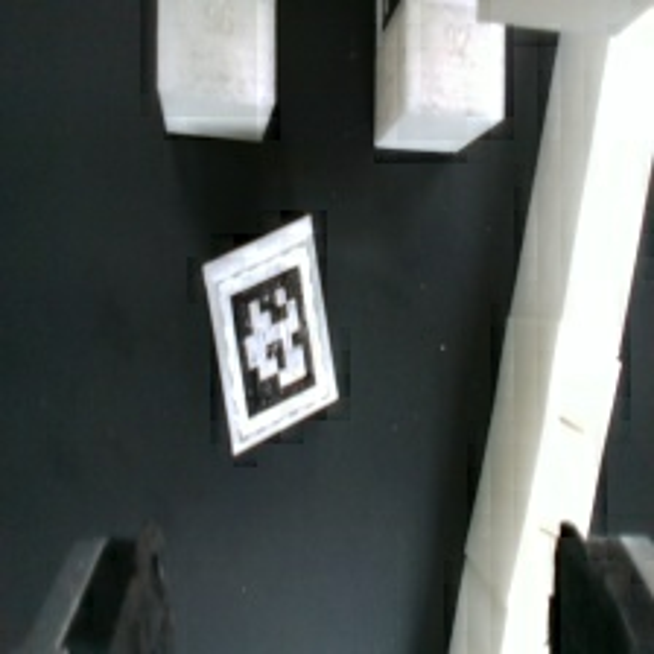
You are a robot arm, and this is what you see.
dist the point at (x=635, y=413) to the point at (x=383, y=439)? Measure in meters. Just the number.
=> 0.099
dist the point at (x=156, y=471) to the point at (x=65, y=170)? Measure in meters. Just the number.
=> 0.061
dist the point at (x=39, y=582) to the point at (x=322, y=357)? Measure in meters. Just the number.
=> 0.101
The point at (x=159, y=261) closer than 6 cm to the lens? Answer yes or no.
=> no
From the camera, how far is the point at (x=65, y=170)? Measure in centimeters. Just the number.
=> 14.7
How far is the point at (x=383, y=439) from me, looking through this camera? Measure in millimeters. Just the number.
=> 163
